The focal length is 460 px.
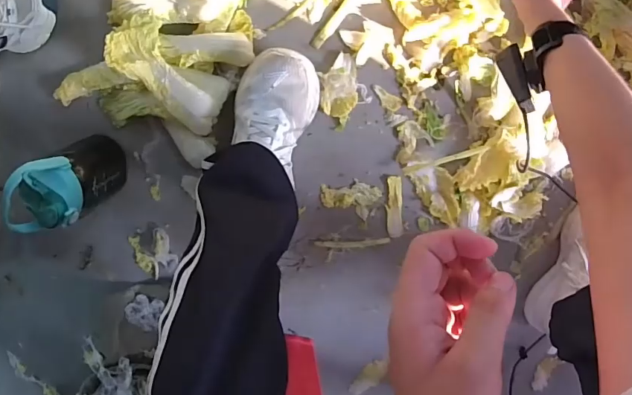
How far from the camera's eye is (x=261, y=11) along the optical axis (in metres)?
0.648

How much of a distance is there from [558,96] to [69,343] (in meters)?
1.037

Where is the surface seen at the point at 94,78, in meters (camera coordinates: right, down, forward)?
(-0.366, -0.179, 0.663)

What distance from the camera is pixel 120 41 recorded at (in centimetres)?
61.6

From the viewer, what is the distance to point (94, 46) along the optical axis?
0.681m

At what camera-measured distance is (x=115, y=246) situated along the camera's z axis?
31.37 inches

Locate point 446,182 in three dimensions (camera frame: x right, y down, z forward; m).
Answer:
(0.206, -0.022, 0.704)

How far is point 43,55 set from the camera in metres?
0.698

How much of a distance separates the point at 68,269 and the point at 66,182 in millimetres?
358

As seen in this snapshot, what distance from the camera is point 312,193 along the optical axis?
2.409 ft

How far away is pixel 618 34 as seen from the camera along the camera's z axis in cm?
60.7

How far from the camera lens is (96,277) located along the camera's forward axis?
0.823 m

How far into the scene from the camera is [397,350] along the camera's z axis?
232mm

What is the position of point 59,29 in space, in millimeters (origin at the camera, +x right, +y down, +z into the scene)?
(-465, -275, 679)
